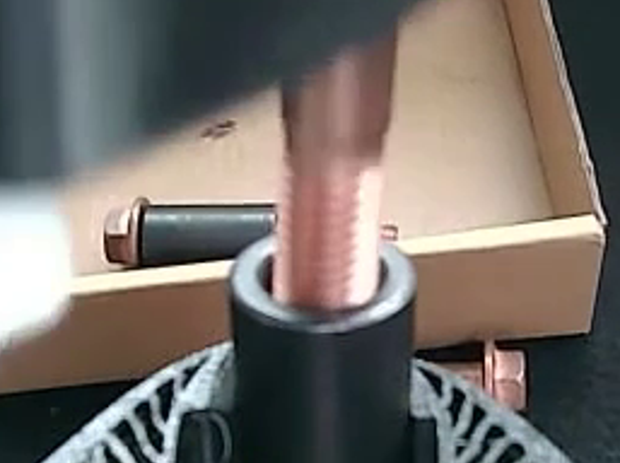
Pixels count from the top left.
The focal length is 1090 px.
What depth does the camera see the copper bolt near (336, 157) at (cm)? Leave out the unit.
9.9
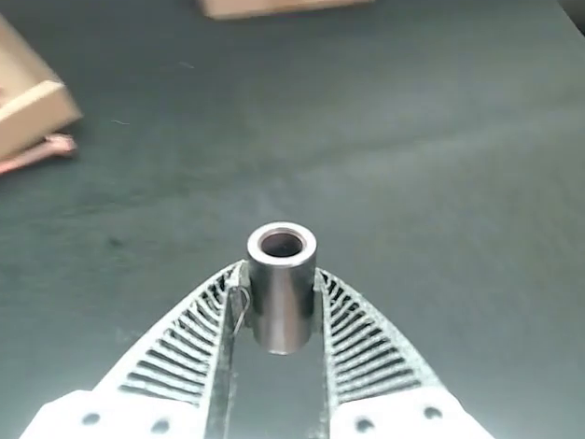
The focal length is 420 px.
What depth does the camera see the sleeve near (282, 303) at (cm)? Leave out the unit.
11.8
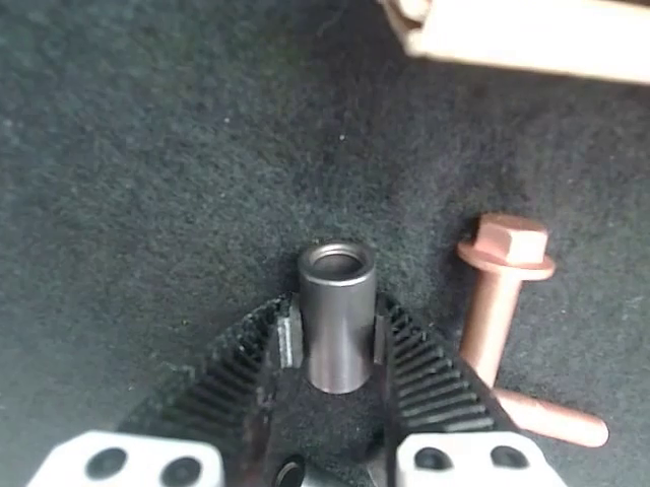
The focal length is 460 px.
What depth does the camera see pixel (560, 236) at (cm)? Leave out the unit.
11.2
